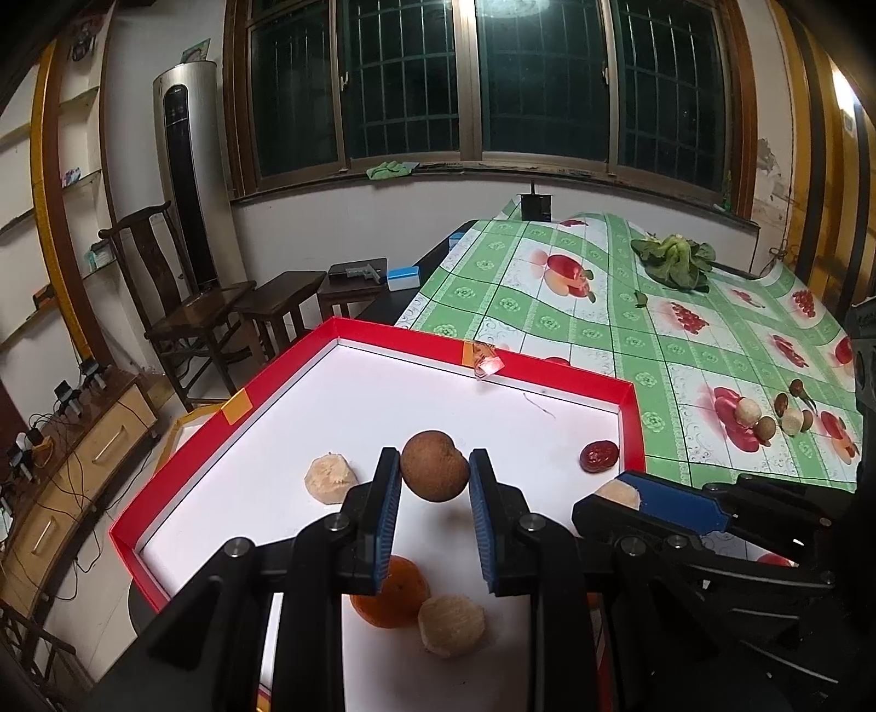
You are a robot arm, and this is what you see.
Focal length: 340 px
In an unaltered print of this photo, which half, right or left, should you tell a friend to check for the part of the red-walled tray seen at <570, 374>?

right

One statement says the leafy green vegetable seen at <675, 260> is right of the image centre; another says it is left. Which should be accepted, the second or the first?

the first

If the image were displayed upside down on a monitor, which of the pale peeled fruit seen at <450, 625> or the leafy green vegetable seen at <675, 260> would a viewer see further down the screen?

the leafy green vegetable

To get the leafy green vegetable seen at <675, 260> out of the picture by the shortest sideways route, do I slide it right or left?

right

